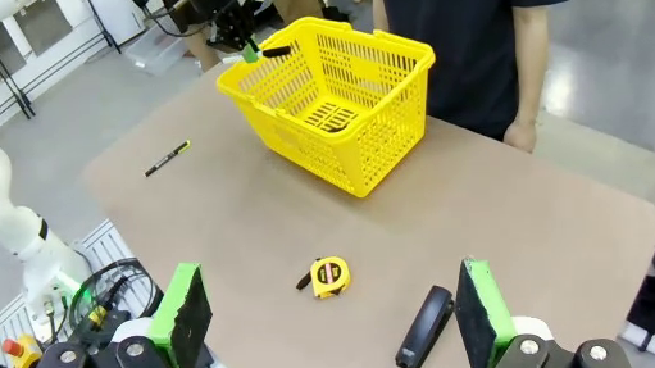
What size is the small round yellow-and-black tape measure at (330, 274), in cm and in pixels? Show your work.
True span ≈ 6.9 cm
Edges: (315, 294), (343, 259)
Span in the image = √((343 - 315)² + (294 - 259)²) = 45 px
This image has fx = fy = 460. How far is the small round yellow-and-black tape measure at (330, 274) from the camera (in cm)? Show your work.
Depth = focal length × true span / span in the image = 460 × 6.9 / 45 = 70.5 cm
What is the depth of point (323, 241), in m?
0.760
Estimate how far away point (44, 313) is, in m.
0.896
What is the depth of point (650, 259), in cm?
55.4
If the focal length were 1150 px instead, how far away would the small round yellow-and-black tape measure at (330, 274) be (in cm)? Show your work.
Depth = focal length × true span / span in the image = 1150 × 6.9 / 45 = 176.3 cm
